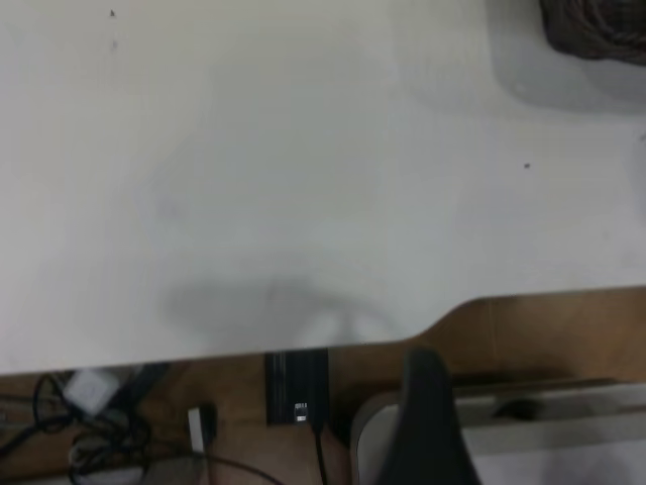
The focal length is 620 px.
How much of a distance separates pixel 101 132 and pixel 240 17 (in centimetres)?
12.2

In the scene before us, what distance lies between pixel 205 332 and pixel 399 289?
5.30 inches

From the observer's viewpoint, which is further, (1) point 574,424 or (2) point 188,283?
(1) point 574,424

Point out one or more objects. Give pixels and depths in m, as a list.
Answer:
- small black module (298, 385): 1.269 m

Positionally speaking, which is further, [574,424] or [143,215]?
[574,424]

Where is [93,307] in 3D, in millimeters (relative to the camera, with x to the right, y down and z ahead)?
(-156, 38, 411)

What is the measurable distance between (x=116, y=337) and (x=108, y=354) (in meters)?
0.01

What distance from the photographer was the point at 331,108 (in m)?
0.43

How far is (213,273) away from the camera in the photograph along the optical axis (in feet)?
1.37

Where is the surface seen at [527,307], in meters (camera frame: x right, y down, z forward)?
(0.440, 0.129, 1.386)

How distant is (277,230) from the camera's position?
42.1cm

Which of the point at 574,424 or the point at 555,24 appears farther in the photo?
the point at 574,424

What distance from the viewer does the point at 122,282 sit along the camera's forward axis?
413 millimetres

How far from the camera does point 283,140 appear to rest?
1.390ft

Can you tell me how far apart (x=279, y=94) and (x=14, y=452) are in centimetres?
114.8

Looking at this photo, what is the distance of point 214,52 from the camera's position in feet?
1.39

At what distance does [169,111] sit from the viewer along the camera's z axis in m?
0.42

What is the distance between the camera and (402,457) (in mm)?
88
